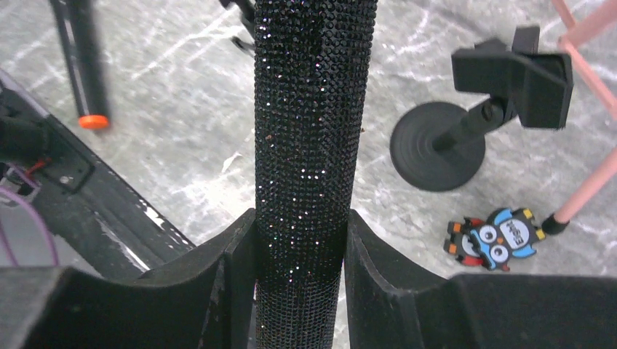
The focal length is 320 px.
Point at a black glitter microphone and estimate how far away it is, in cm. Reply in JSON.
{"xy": [313, 34], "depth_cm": 8.8}
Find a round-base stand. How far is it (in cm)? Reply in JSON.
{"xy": [436, 171], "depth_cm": 37.1}
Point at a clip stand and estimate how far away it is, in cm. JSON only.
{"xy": [438, 143], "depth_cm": 35.8}
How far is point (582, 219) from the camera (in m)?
0.36
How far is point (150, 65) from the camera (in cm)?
45.2
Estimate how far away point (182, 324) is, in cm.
5.8
